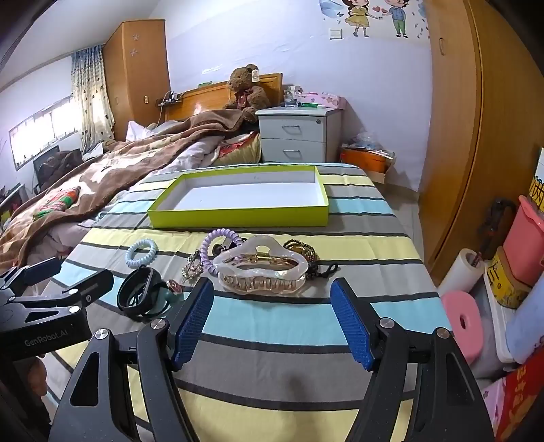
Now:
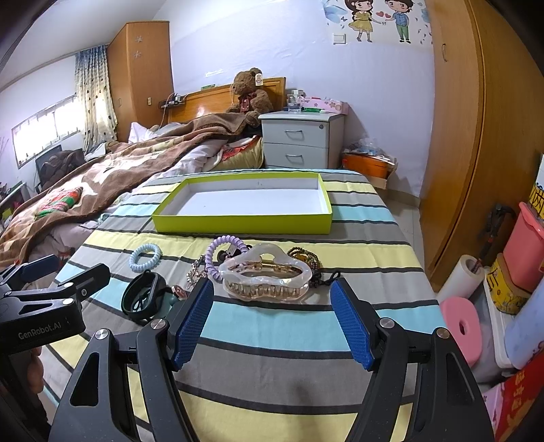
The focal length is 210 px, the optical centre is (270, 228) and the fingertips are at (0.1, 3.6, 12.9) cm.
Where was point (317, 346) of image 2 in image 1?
[315, 340]
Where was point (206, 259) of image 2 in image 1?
[201, 253]
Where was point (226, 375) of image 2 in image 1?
[222, 370]
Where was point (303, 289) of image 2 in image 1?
[300, 281]
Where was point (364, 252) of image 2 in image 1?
[362, 243]
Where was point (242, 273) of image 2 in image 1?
[238, 266]
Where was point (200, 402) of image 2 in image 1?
[196, 398]
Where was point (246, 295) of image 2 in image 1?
[242, 289]
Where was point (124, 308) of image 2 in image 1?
[120, 304]
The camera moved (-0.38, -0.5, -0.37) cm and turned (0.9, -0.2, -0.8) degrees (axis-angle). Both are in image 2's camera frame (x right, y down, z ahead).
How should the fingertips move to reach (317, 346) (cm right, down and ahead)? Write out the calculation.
In image 1: (315, 340)
Lens distortion: too large to triangulate
Estimated depth: about 16.0 cm
Right of the camera: about 4.1 cm
Down from the camera: about 10.4 cm
From the fingertips = (right, down, depth) - fingertips = (4.1, 10.4, 16.0) - (0.1, 3.6, 12.9) = (4.0, 6.8, 3.1) cm
Between the fingers? no
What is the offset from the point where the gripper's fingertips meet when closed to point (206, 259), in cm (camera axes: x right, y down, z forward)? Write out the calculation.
In image 1: (201, 253)
Lens distortion: small
Without the rotation = (201, 253) rotated by (-0.9, 0.2, 0.8) degrees = (201, 255)
Shift in x = 201 - 206 = -5 px, too small to triangulate
Estimated depth: about 23.5 cm
Right of the camera: about -7.5 cm
Down from the camera: about 3.6 cm
From the fingertips = (right, down, depth) - fingertips = (-7.5, 3.6, 23.5) - (0.1, 3.6, 12.9) = (-7.6, 0.0, 10.6) cm
Between the fingers? no
